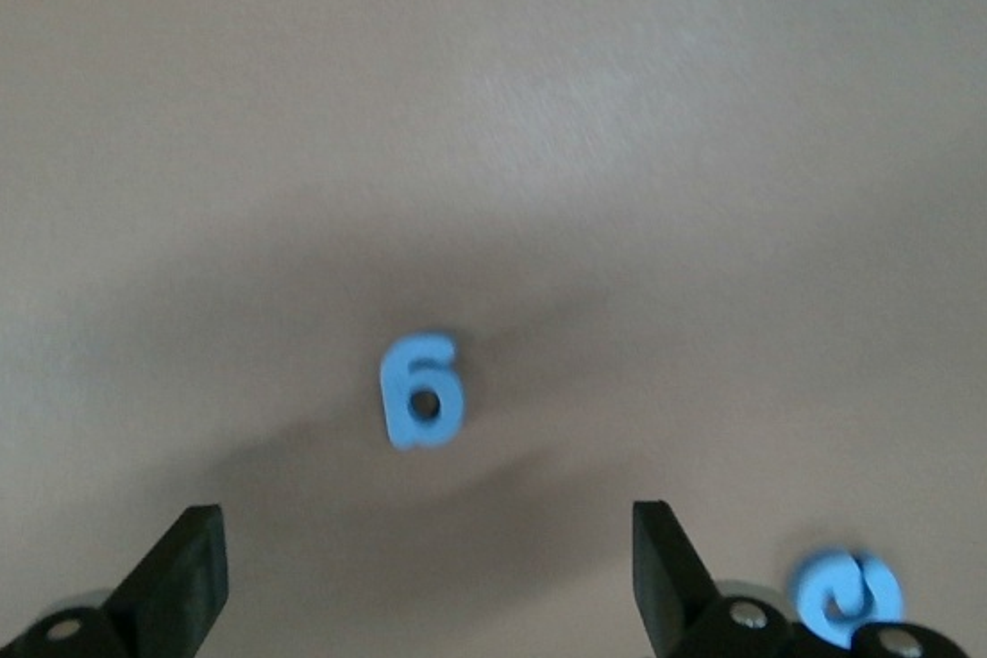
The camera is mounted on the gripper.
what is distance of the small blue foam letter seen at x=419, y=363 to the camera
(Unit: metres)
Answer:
It's about 0.202m away.
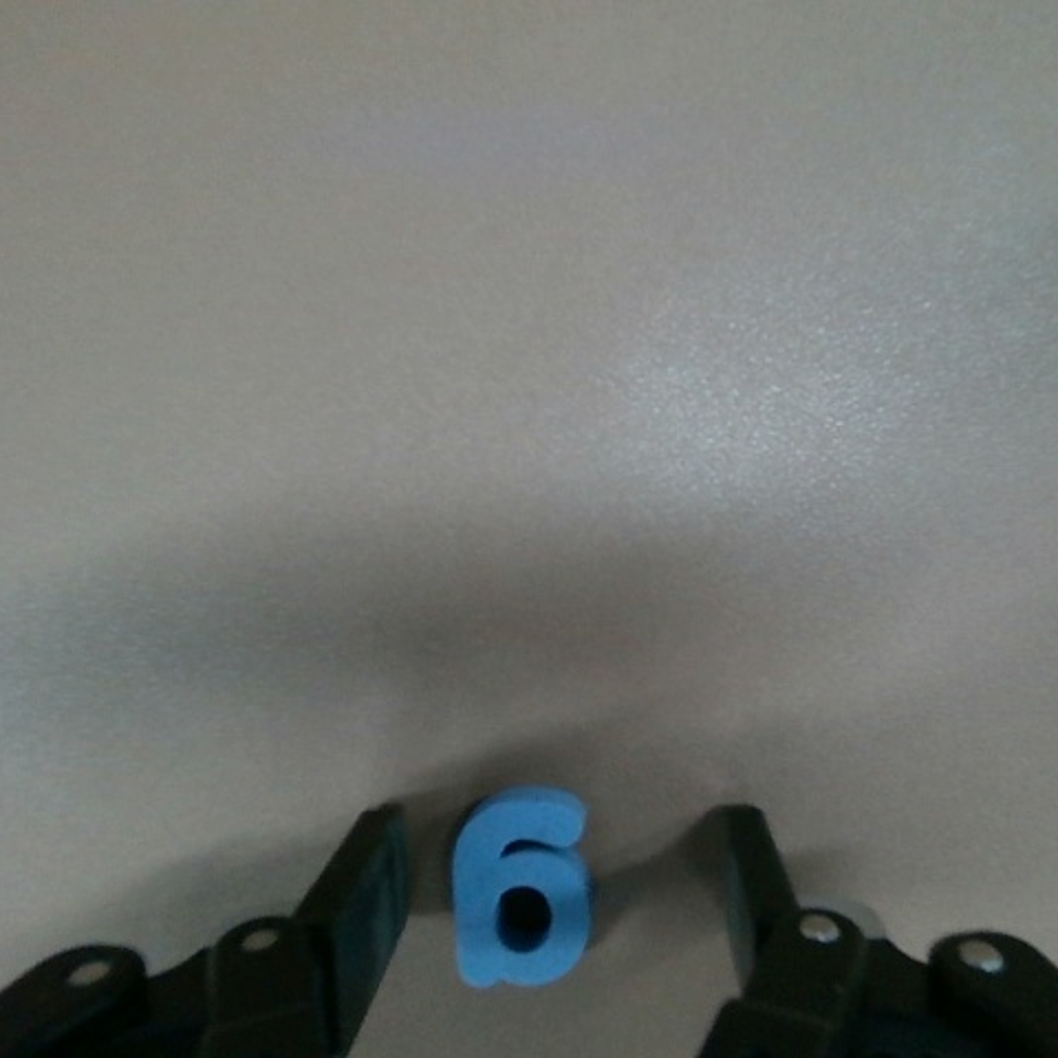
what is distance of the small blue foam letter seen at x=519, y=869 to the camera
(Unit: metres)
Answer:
It's about 0.141m away.
